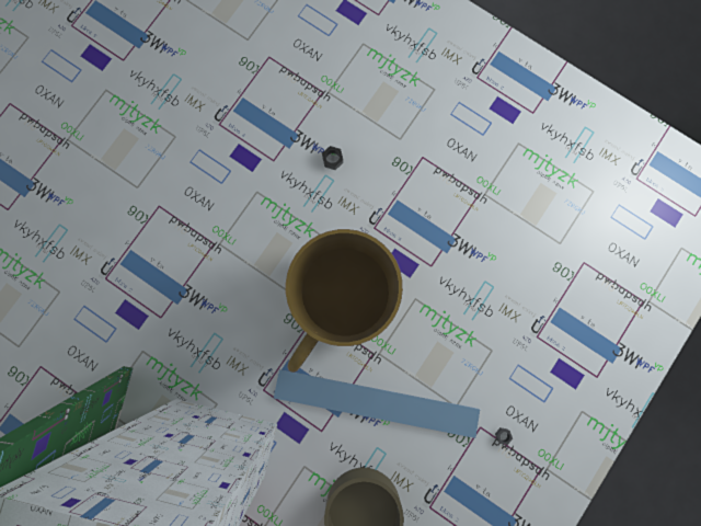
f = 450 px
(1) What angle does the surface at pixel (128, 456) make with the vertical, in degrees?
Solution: 0°
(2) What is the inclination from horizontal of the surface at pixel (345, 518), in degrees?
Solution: 0°
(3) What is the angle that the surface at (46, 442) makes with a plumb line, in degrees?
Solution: 12°
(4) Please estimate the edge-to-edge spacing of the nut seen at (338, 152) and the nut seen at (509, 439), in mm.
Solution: 290 mm
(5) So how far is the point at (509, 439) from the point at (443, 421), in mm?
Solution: 62 mm
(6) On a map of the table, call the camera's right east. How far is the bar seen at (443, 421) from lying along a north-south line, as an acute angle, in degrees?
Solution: 80°
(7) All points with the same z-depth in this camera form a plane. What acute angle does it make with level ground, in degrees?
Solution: 6°
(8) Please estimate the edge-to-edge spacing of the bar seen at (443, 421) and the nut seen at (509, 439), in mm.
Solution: 18 mm
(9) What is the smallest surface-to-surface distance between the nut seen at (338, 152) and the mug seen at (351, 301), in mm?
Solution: 76 mm
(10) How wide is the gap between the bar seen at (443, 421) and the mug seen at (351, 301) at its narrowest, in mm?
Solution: 27 mm
